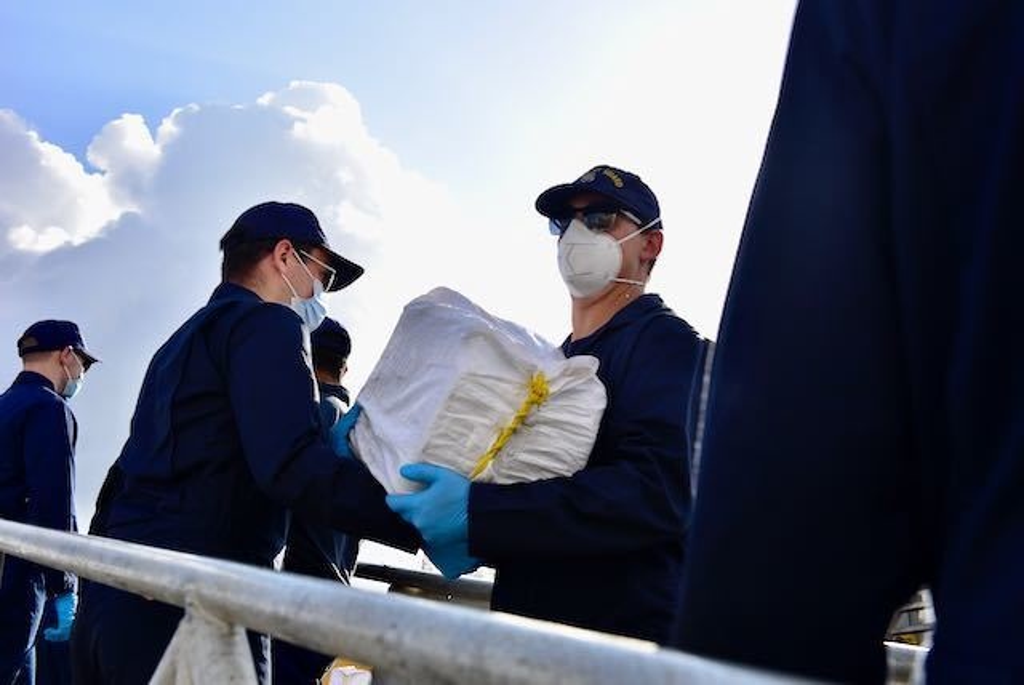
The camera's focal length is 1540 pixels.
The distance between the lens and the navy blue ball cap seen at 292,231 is 3.17 metres.
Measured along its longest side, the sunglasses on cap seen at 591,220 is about 0.17 metres.
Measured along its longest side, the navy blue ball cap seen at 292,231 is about 0.27 metres.
